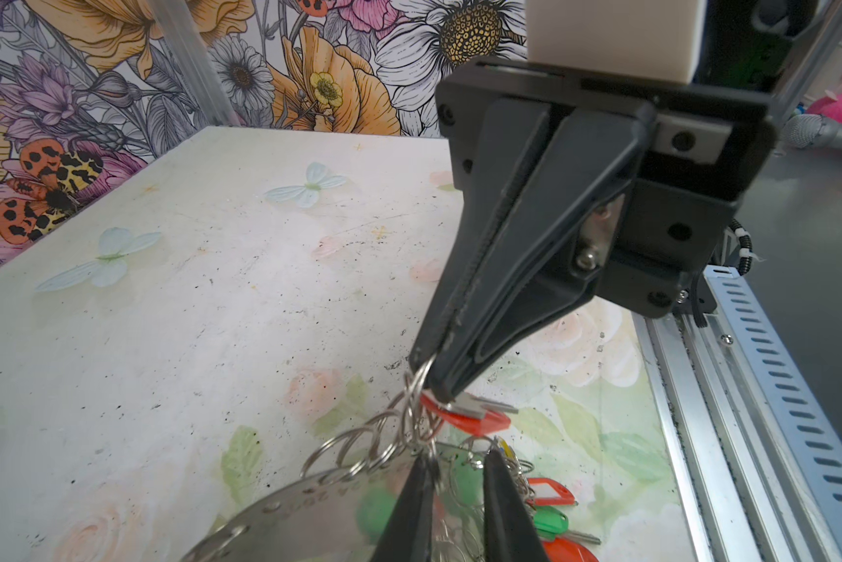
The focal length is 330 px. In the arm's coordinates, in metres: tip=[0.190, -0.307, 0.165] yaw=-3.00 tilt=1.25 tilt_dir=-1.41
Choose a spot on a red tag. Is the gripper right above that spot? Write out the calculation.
Red tag: at (568, 554)
Going straight down, the gripper lands at: (466, 561)
Offset right in the picture: about 0.062 m
Offset up in the picture: about 0.001 m
Picture right, in the arm's axes = (cos(yaw), sin(yaw)) = (cos(-3.00), sin(-3.00)) = (-0.990, -0.141)
Picture up, in the arm's axes = (-sin(yaw), cos(yaw)) = (0.141, -0.990)
Move = offset right * picture right + offset up * picture up = 0.062 * (-0.990, -0.141) + 0.001 * (0.141, -0.990) = (-0.061, -0.010) m
New position = tip + move = (0.190, -0.307) + (-0.061, -0.010) = (0.129, -0.317) m
Distance to move = sqrt((-0.061)^2 + (-0.010)^2) = 0.062 m
Lined up (within 0.02 m)? 0.062 >= 0.02, so no
